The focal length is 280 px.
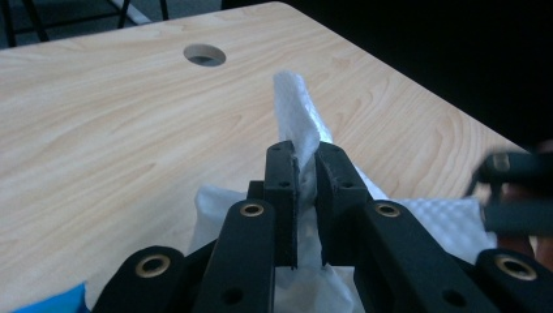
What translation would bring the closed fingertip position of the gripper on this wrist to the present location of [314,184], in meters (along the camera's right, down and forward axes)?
(0.004, 0.002, -0.016)

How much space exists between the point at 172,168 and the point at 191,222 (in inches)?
1.93

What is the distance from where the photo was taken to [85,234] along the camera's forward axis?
0.18 meters

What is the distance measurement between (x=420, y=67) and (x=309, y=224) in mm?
509

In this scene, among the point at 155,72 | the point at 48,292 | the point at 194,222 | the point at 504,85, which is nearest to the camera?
the point at 48,292

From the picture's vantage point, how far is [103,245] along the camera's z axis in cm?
17.4

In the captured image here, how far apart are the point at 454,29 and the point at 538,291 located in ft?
1.71

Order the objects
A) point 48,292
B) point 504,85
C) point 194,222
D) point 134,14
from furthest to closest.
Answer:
point 134,14, point 504,85, point 194,222, point 48,292

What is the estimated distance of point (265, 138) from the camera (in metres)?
0.27

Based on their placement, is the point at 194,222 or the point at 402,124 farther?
the point at 402,124

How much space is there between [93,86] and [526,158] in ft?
1.02

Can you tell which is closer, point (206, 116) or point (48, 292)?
point (48, 292)

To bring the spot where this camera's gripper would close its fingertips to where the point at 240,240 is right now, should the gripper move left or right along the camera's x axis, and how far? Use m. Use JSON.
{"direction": "left", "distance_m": 0.017}

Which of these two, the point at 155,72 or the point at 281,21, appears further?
the point at 281,21

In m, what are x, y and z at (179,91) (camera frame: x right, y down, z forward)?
(-0.098, -0.065, 0.284)

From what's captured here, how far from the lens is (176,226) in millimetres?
194

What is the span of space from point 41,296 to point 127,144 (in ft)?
0.38

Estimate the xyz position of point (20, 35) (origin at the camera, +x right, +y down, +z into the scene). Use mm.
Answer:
(-918, -434, 1009)

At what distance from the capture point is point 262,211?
2.73 inches

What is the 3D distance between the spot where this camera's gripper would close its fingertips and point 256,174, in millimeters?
130

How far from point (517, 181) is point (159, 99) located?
268mm

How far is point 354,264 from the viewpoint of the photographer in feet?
0.25

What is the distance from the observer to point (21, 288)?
0.494ft

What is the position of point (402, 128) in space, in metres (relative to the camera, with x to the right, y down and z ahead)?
(0.152, -0.035, 0.343)

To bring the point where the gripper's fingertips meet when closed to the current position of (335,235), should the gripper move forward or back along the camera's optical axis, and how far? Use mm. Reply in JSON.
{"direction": "back", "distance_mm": 36}

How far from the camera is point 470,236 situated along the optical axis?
0.278ft

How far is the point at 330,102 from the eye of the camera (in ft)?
1.12
